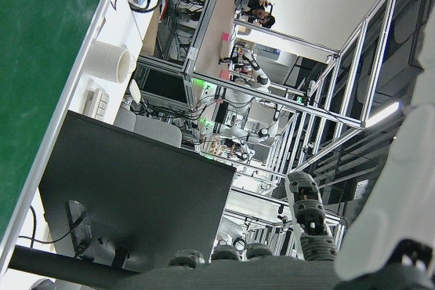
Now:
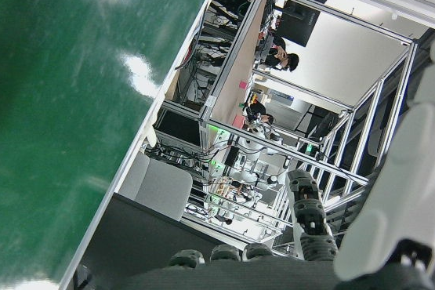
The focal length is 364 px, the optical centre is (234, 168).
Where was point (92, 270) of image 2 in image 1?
[86, 207]
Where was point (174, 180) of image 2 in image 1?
[162, 135]
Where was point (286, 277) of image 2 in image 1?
on the gripper
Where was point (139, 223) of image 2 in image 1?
[123, 148]
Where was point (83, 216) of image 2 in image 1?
[49, 88]
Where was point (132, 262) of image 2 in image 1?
[121, 191]
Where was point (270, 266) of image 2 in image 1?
on the gripper
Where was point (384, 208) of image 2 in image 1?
on the gripper
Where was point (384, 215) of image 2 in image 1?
on the gripper
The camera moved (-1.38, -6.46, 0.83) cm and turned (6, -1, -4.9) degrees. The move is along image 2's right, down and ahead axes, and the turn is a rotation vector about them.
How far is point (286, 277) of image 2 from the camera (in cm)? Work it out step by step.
Match in image 1: it moves with the camera, so can't triangulate
Depth ≈ 9.0 cm
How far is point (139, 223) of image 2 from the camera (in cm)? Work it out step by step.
Match in image 1: (123, 148)
Lens distortion: small
With the camera's turn undone = (123, 148) rotated by (-6, 1, 4.9) degrees = (131, 177)
Shift in y = 177 − 223 = -46 px
Pixels from centre = 177 − 168 = 9 px
Depth = (focal length × move down − pixels from centre × move ahead) / shift = (364 × (-6.46) − 9 × 0.83) / (-46) = (-2351.44 − 7.47) / (-46) = -2358.91 / (-46) = 51.3 cm
